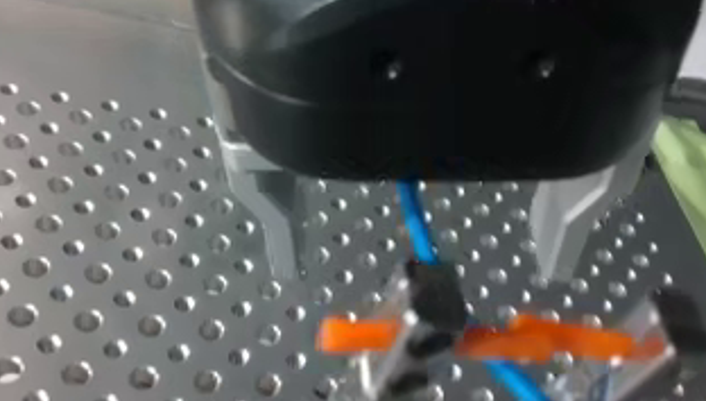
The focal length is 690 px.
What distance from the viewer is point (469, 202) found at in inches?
12.73

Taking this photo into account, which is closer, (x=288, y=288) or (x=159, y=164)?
(x=288, y=288)

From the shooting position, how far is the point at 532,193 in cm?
34.0

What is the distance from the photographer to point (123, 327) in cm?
23.3

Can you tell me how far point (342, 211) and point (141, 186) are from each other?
83 mm

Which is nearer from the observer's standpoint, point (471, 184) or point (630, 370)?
point (630, 370)

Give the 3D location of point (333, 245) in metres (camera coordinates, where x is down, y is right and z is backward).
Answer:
(0.019, -0.008, -0.282)

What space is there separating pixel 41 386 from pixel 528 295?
190mm

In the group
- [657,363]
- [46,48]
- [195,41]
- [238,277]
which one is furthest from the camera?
[195,41]

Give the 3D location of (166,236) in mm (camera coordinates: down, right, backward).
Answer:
(14, -72, -266)

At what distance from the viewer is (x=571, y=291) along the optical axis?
0.30 metres

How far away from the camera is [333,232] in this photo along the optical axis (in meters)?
0.29

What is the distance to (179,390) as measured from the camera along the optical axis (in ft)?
0.73

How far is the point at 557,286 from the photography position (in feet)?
0.98

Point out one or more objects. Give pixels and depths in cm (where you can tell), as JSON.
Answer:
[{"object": "blue cable", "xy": [417, 220]}, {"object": "orange-tabbed fork clip", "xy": [485, 338], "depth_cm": 6.5}]

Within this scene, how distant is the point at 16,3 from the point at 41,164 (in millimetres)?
105

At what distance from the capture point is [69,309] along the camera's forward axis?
9.13 inches

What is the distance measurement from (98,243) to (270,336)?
71 mm
